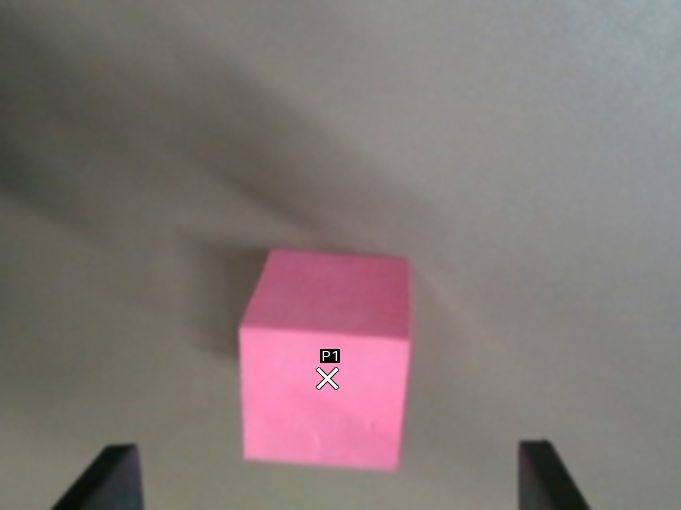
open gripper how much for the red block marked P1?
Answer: 58 millimeters
